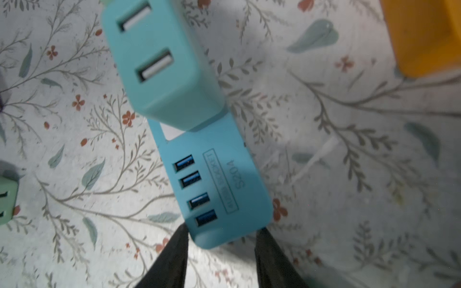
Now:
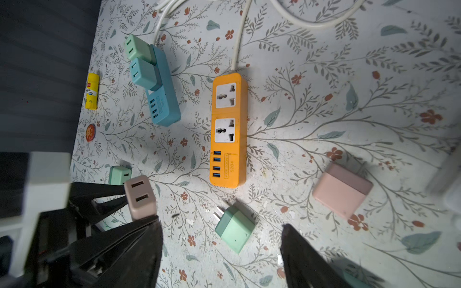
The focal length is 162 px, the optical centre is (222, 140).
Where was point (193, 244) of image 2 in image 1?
out of view
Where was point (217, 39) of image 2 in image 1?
out of view
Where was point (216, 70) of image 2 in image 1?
out of view
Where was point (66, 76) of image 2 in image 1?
out of view
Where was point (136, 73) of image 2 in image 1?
out of view
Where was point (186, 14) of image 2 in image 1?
out of view
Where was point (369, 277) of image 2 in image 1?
out of view
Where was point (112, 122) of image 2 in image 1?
out of view
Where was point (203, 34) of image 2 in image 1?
out of view
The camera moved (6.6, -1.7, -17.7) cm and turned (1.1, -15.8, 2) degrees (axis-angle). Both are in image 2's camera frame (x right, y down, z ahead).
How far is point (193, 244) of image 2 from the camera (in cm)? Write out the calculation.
Same point in image 1: out of view, so can't triangulate
Estimated depth ≈ 29.0 cm
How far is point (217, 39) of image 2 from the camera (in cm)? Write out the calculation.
Same point in image 1: out of view, so can't triangulate
Estimated depth ≈ 29.6 cm
